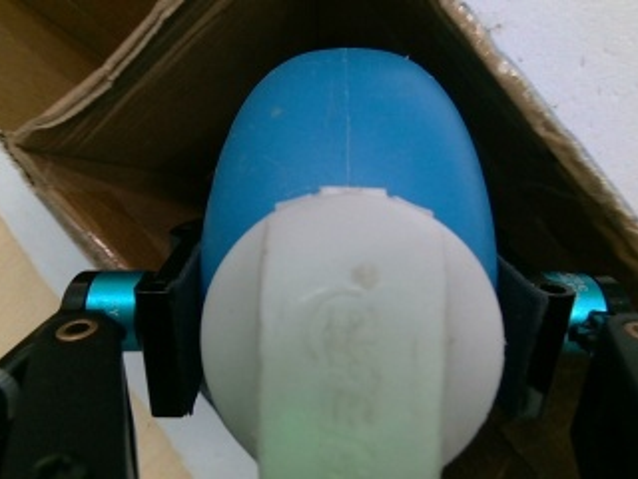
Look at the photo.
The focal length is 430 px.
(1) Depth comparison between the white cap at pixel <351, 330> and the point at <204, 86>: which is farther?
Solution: the point at <204, 86>
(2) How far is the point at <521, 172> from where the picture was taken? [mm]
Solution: approx. 95 mm
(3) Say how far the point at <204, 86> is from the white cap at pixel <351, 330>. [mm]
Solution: approx. 97 mm
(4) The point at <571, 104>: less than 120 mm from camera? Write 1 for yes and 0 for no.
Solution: 0
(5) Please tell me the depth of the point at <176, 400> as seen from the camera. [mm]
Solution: approx. 80 mm
